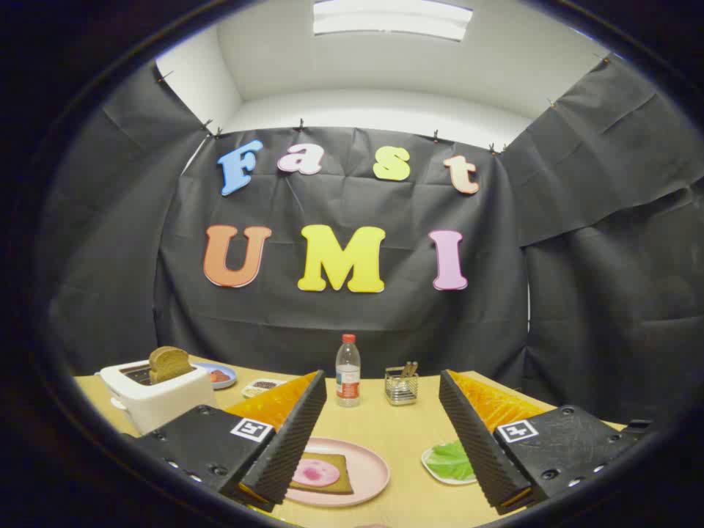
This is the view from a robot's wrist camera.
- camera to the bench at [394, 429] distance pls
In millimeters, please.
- Somewhere near 373 millimeters.
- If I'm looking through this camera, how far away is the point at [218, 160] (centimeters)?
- 105.7 centimeters, roughly.
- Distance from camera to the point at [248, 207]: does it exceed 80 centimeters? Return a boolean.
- True
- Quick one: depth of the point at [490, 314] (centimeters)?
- Maybe 92.7 centimeters.
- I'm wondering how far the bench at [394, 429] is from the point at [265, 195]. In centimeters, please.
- Approximately 113.1 centimeters.
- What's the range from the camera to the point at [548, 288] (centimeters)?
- About 78.4 centimeters from the camera.
